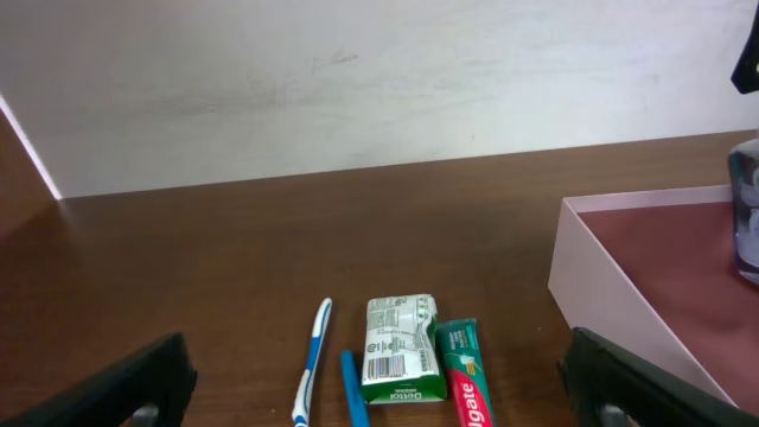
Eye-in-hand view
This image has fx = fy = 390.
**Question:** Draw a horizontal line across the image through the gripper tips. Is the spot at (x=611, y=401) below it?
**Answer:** yes

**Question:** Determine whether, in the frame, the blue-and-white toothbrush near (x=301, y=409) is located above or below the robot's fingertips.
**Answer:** below

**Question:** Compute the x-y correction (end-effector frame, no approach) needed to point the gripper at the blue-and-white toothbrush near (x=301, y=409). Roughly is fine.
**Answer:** left by 5 centimetres, down by 16 centimetres

